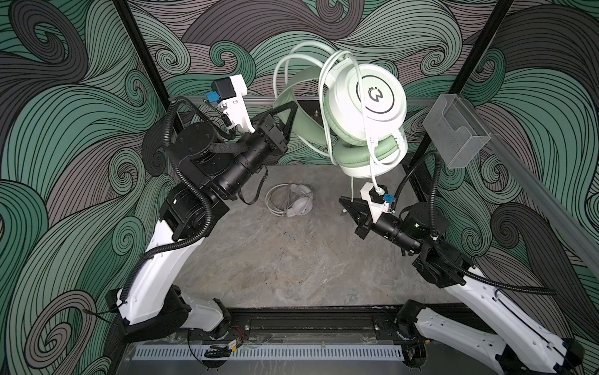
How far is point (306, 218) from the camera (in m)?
1.03
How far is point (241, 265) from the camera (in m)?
0.89
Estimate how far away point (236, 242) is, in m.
0.95
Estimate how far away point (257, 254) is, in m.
0.92
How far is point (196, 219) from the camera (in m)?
0.33
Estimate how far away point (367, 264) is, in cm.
89.6
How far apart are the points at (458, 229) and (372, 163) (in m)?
0.92
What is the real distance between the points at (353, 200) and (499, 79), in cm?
70.2
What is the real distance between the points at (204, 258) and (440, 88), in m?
1.22
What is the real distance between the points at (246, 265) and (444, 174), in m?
0.96
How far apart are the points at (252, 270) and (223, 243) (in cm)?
17.6
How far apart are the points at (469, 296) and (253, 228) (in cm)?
76.5
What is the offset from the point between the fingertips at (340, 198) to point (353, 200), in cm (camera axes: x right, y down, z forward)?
2.5, 0.3, -2.9
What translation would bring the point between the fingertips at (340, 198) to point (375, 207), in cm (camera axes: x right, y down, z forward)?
5.2, 1.1, -10.8
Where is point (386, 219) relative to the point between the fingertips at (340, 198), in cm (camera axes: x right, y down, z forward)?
9.0, 4.3, -7.3
